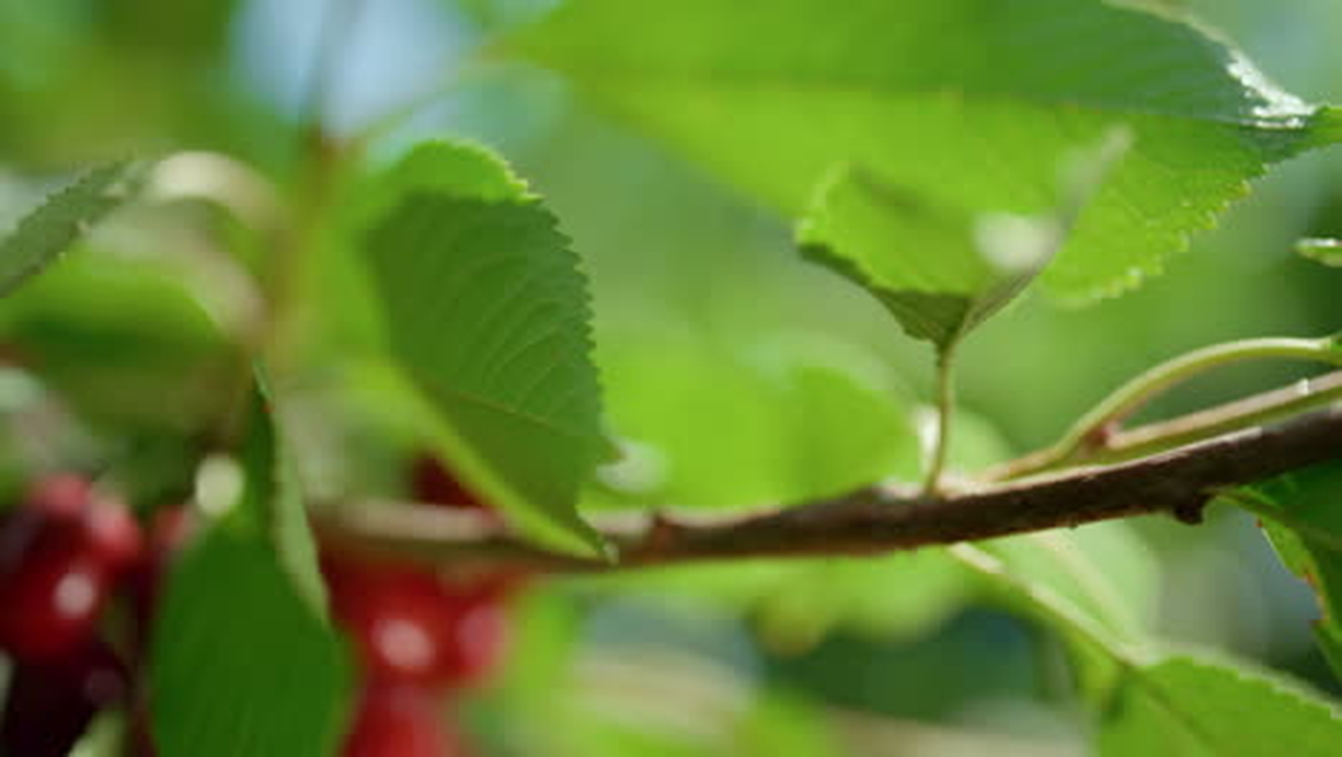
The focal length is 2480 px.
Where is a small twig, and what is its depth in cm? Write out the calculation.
Location: (941, 420)
Endpoints: (933, 494), (953, 345)
Apparent size = √((953 - 933)² + (494 - 345)²) = 150 px
Physical size ≈ 1.8 cm
Distance from the camera = focal length × physical size / apparent size = 2480 × 1.8 / 150 = 29.8 cm
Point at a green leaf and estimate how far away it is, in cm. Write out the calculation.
Location: (494, 334)
Endpoints: (431, 150), (566, 546)
Apparent size = √((566 - 431)² + (546 - 150)²) = 418 px
Physical size ≈ 5.0 cm
Distance from the camera = focal length × physical size / apparent size = 2480 × 5.0 / 418 = 29.7 cm
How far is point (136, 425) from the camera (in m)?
0.438
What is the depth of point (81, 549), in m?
0.364
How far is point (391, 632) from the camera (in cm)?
41.7
